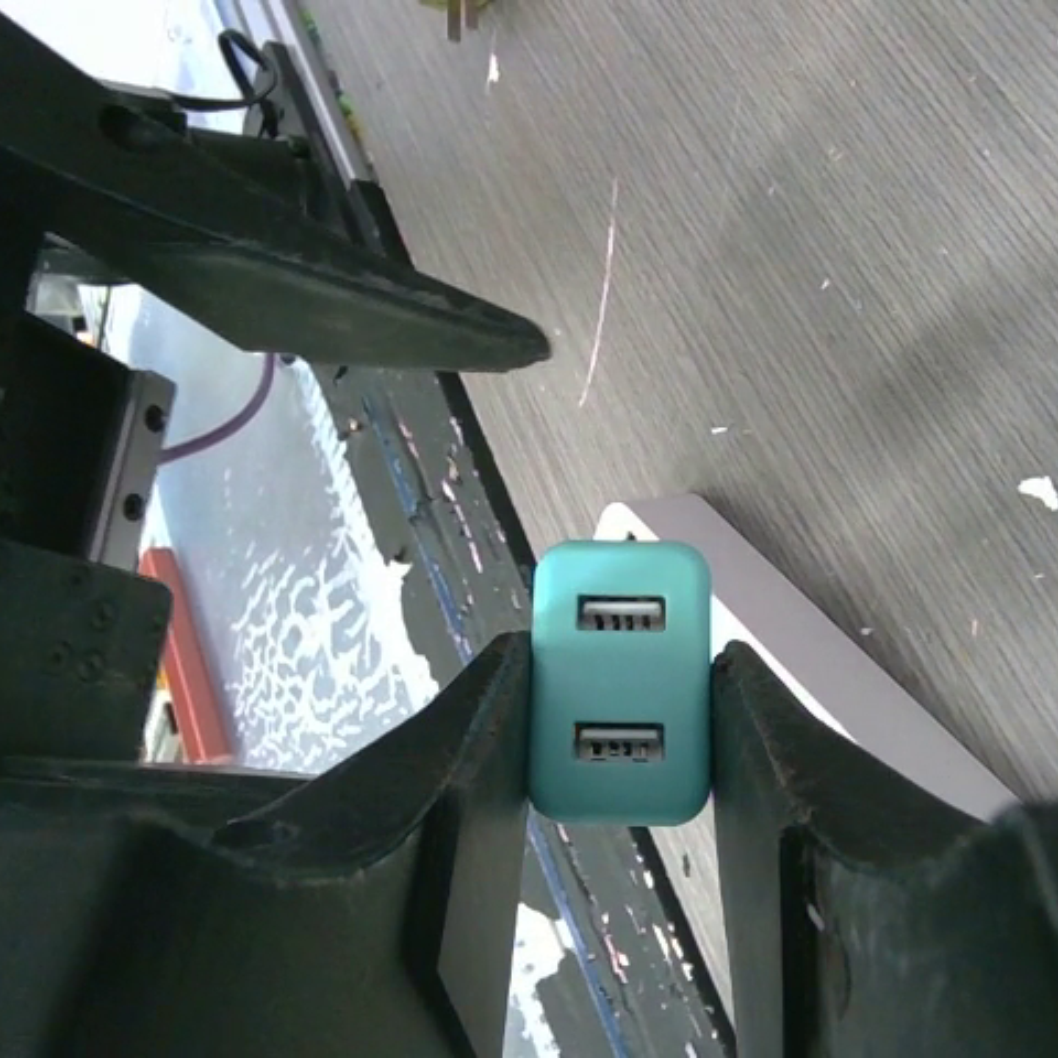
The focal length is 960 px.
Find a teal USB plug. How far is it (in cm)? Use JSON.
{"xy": [620, 594], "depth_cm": 13.3}
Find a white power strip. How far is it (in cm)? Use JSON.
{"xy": [763, 616], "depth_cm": 25.9}
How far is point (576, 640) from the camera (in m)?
0.132
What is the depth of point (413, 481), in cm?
46.0
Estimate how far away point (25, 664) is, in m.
0.168
